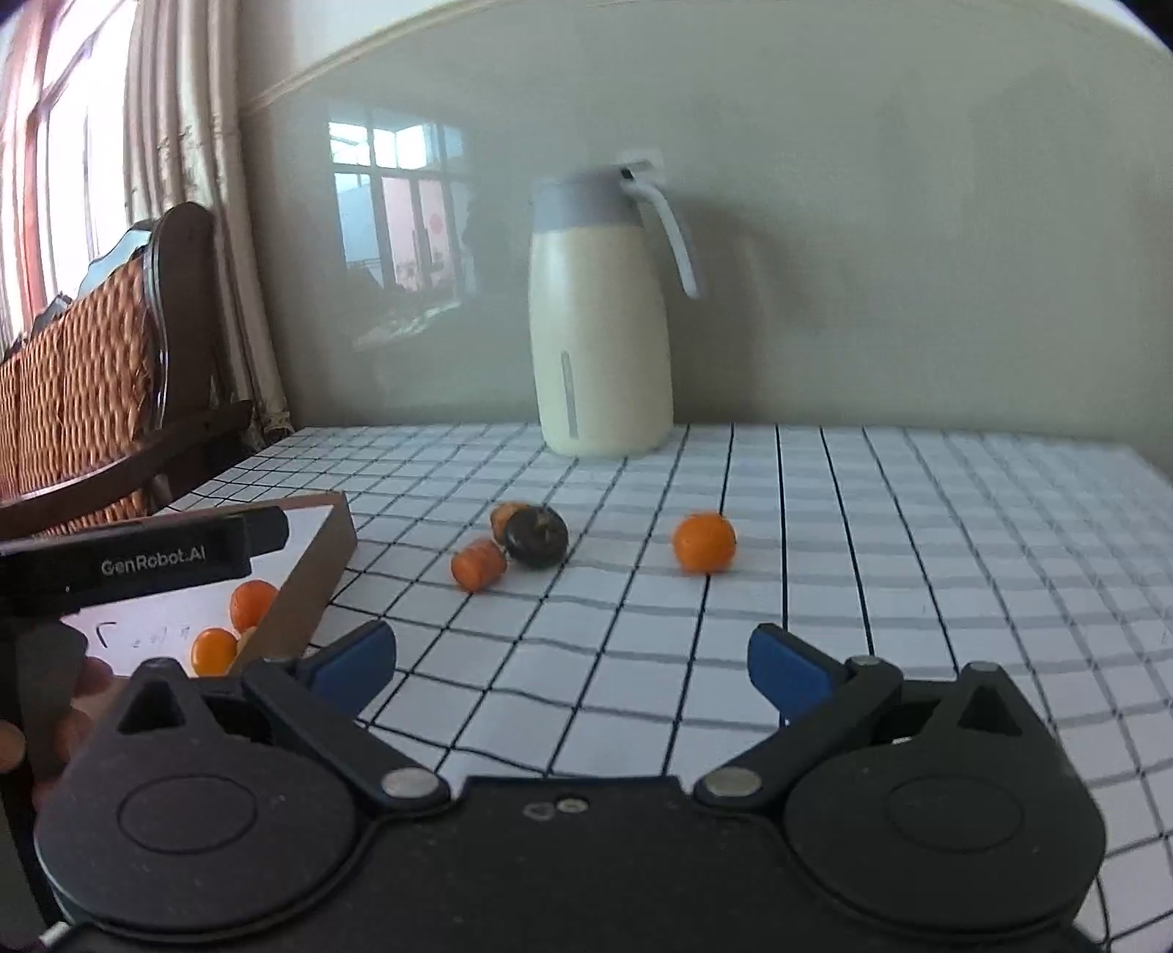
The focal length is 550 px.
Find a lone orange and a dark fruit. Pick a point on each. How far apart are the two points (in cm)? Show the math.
Lone orange: at (703, 541), depth ≈ 31.5 cm
Dark fruit: at (539, 536), depth ≈ 34.3 cm
Offset in the image plane ≈ 9.8 cm
Depth offset = 34.3 - 31.5 = 2.8 cm
Distance = √(offset in the image plane² + depth offset²) = √(9.8² + 2.8²) = 10.2 cm
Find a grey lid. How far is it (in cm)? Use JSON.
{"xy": [589, 203], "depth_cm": 42.0}
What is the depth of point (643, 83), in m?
0.457
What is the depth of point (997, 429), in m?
0.479
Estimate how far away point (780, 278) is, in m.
0.507
